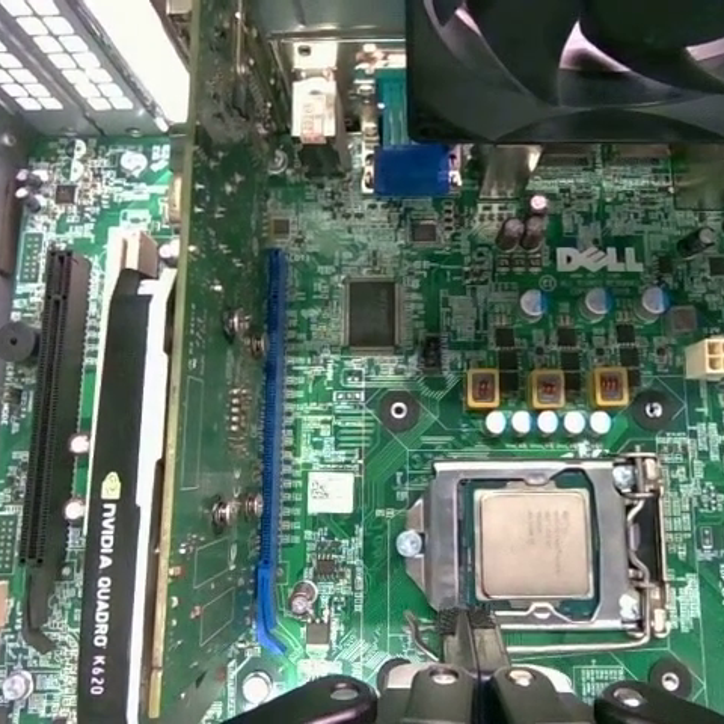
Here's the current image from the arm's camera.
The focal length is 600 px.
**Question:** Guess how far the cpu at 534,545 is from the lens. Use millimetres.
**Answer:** 164 mm.

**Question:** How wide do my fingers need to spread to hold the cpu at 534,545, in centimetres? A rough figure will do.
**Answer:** 3 cm.

